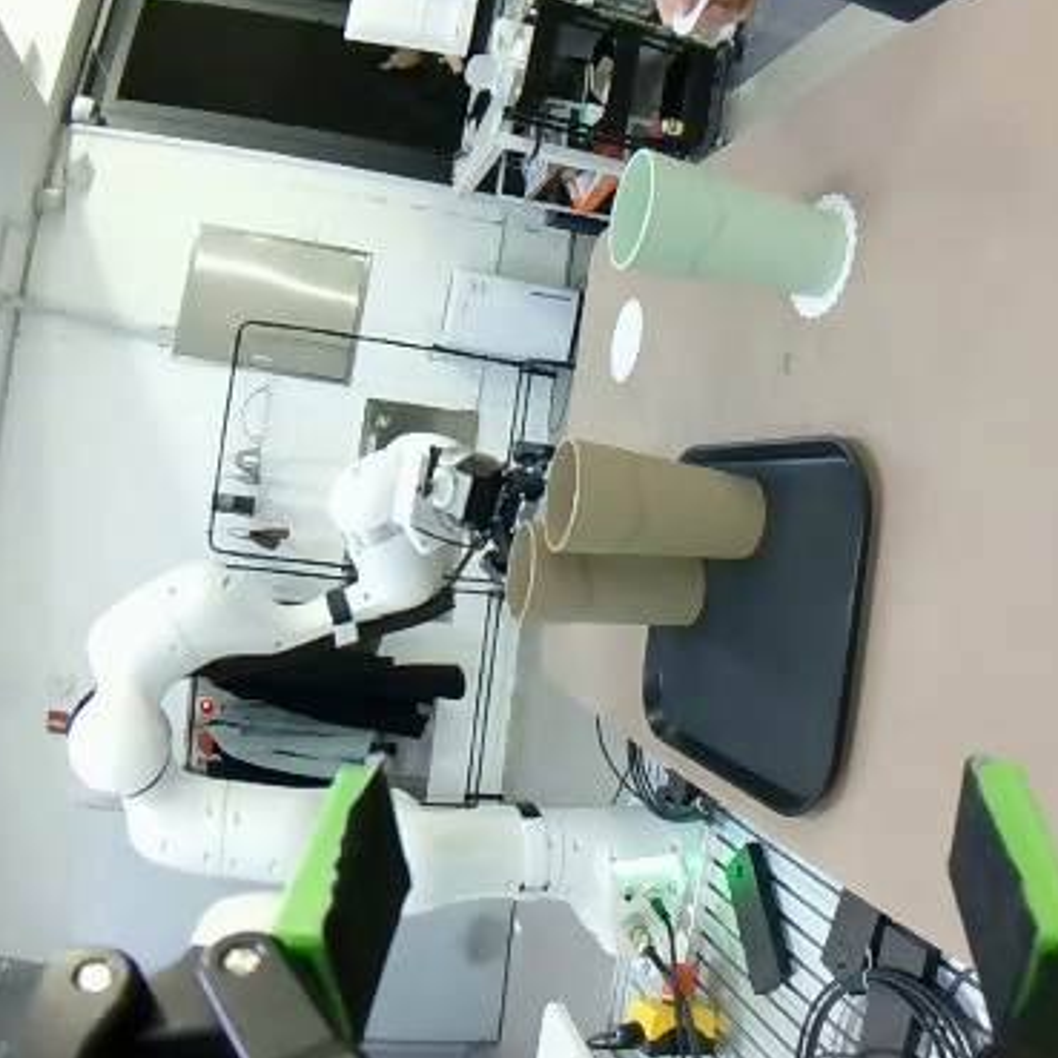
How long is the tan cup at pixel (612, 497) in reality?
Best guess, 16.8 cm.
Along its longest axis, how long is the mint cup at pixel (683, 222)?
I'd say 17.3 cm.
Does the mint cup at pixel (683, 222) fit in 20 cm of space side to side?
Yes.
